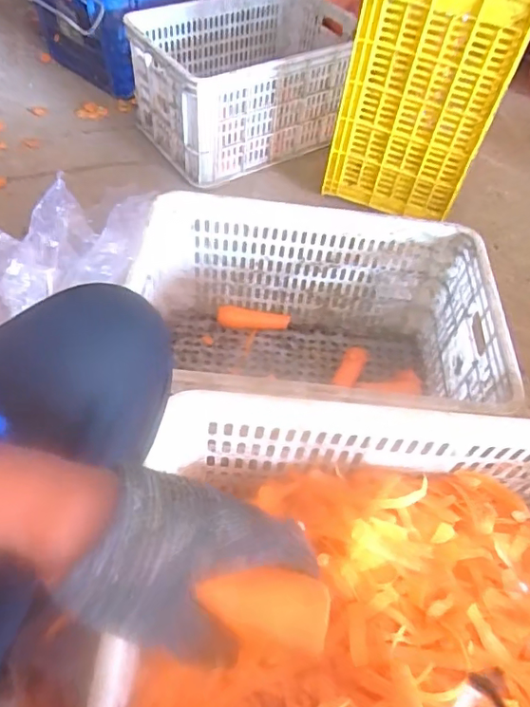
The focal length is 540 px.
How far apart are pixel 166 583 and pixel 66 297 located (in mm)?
301

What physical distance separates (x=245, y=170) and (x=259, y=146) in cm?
6.7

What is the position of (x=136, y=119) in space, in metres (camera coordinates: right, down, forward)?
(-0.336, -0.613, 1.385)

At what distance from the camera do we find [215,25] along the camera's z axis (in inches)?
53.48

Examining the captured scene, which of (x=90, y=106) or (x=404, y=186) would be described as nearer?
(x=404, y=186)

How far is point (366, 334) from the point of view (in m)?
1.083

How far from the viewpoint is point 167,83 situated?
3.968 ft

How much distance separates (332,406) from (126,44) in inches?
46.71

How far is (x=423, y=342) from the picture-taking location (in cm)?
103.6

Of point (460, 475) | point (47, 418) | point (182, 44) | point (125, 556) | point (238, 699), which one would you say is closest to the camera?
point (125, 556)

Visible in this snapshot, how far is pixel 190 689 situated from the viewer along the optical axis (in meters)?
0.524

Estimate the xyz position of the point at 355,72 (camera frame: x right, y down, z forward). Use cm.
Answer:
(18.2, -56.5, 106.4)

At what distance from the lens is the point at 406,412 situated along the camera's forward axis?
1.970ft

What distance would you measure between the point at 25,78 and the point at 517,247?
140.6cm

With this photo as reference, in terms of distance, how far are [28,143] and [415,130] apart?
3.012ft

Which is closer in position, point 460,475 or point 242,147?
point 460,475

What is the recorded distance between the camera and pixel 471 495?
2.246 feet

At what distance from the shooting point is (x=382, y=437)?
62.0 centimetres

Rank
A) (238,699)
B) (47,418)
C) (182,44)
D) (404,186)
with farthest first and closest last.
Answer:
(182,44) > (404,186) > (238,699) > (47,418)

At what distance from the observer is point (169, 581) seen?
26.8 centimetres

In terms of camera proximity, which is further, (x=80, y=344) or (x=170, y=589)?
(x=80, y=344)

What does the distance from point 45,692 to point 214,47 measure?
1438 millimetres

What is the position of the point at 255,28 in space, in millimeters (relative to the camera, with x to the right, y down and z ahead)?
(-27, -894, 1449)
